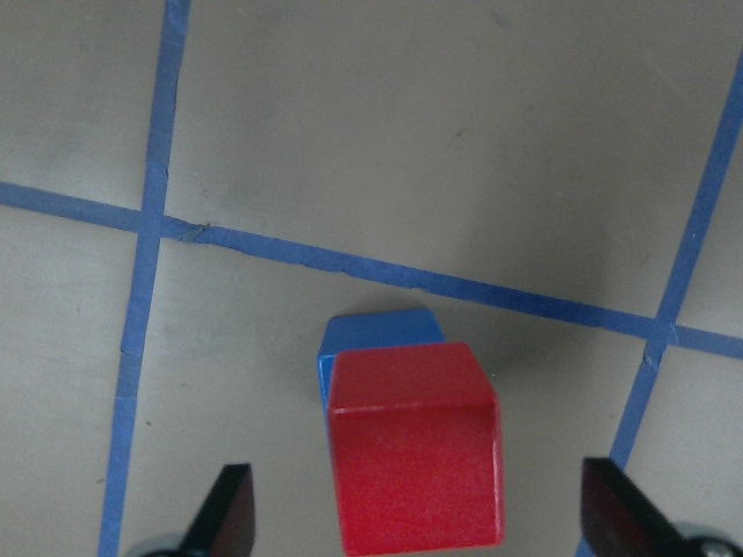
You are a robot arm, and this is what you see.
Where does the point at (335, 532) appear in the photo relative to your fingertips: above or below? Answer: Below
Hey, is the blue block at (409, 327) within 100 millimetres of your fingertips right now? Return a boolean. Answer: True
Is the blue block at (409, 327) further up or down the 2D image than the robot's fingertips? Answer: Up
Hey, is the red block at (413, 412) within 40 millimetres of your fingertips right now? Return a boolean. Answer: True
